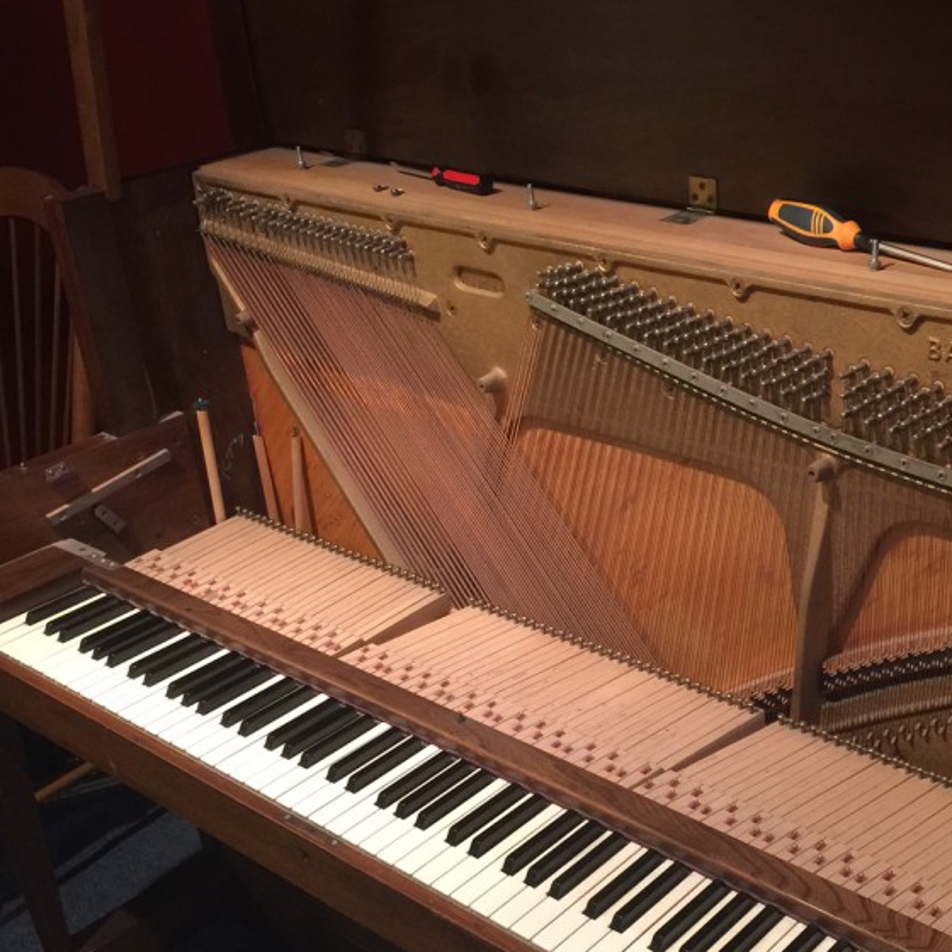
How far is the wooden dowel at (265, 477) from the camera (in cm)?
248.2
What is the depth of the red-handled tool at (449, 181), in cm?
200.2
